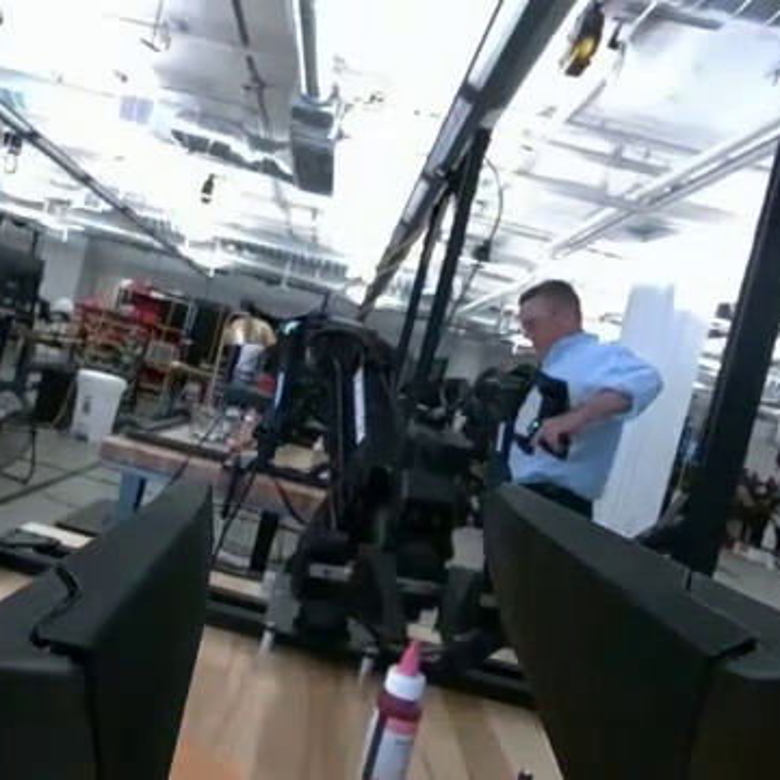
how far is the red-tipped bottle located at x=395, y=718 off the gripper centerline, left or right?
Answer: From here, 6 centimetres to the right.
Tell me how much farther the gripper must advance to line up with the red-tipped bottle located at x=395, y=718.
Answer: The red-tipped bottle located at x=395, y=718 is 30 centimetres ahead.
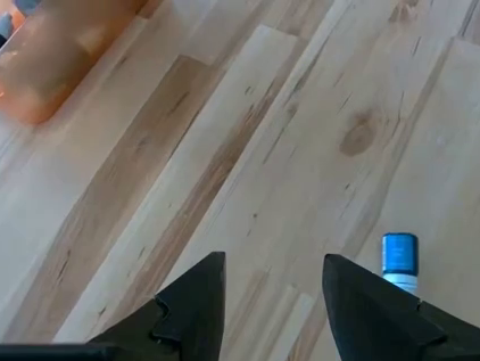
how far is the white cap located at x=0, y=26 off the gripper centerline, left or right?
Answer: From here, 22 centimetres to the left.
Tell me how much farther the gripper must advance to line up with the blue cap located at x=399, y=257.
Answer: The blue cap located at x=399, y=257 is 9 centimetres ahead.
